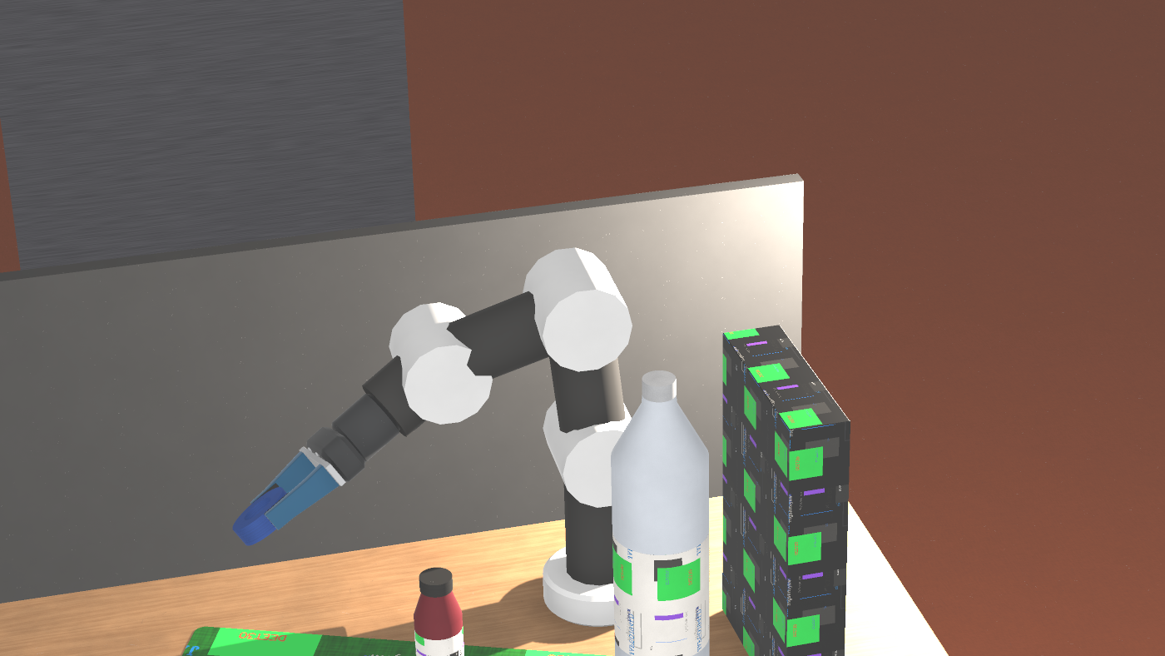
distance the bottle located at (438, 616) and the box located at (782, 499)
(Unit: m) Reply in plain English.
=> The direct distance between the bottle located at (438, 616) and the box located at (782, 499) works out to 0.33m.
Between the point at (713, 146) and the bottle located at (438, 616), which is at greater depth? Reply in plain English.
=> Given the point at (713, 146) and the bottle located at (438, 616), the farther one from the lens is the point at (713, 146).
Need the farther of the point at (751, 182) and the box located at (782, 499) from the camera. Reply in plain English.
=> Of the pair the point at (751, 182) and the box located at (782, 499), the one farther out is the point at (751, 182).
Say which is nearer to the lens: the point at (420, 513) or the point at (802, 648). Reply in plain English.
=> The nearer to the camera, of the point at (420, 513) and the point at (802, 648), is the point at (802, 648).
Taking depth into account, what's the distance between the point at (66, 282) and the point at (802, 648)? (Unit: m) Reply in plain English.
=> The direct distance between the point at (66, 282) and the point at (802, 648) works out to 0.83m.
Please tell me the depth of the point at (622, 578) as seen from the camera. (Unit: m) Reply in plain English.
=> The camera is separated from the point at (622, 578) by 2.43m.
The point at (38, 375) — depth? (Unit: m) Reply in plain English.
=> In camera coordinates, the point at (38, 375) has a depth of 2.70m.
